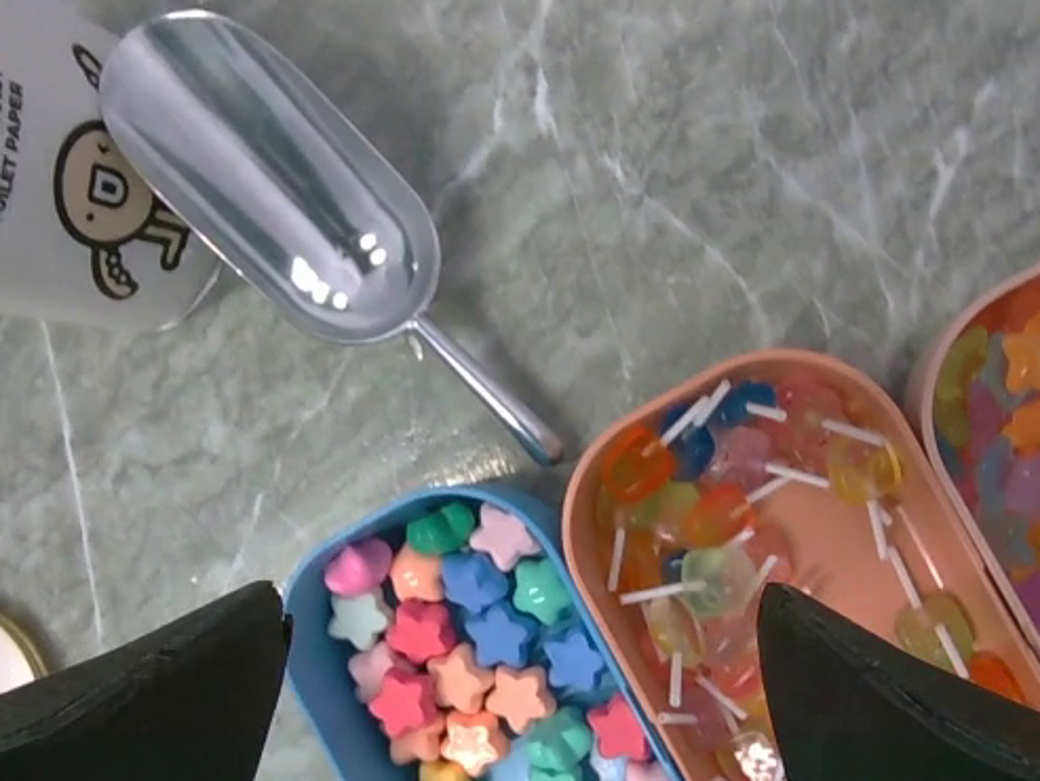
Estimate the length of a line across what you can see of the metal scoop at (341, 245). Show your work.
Real size: about 5.7 cm
Endpoints: (283, 304), (406, 182)
Size in the image = sqrt((406 - 283)^2 + (304 - 182)^2) = 173 px
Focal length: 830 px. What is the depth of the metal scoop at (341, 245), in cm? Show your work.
Distance from the camera = focal length * real size / size in the image = 830 * 5.7 / 173 = 27.3 cm
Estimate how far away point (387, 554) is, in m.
0.284
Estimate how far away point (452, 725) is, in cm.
28.6
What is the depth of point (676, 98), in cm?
26.8
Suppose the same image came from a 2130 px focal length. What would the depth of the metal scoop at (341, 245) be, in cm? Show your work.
Distance from the camera = focal length * real size / size in the image = 2130 * 5.7 / 173 = 70.2 cm
